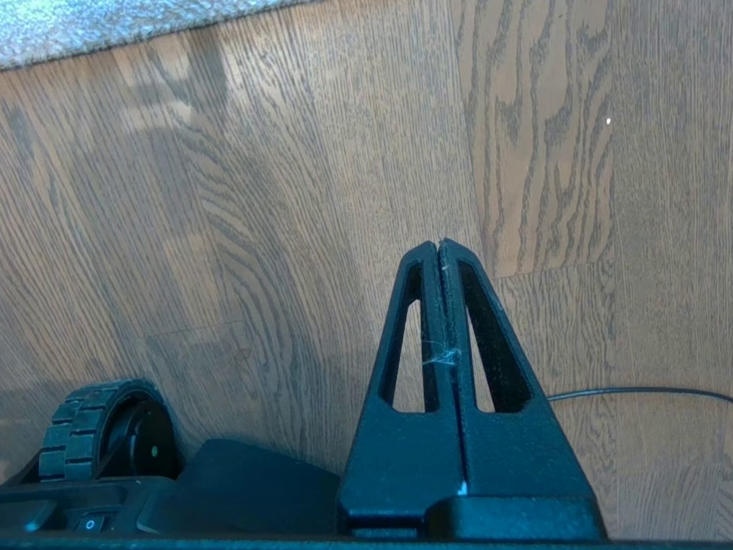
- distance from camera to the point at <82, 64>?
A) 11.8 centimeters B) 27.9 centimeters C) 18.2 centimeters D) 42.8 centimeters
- D)
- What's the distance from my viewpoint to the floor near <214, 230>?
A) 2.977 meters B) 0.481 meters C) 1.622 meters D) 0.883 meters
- B)
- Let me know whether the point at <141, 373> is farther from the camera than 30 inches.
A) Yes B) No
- B)
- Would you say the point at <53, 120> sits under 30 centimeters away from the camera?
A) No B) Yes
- A)
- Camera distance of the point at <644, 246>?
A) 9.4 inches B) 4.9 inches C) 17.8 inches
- C)
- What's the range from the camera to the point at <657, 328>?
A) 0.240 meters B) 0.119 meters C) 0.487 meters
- C)
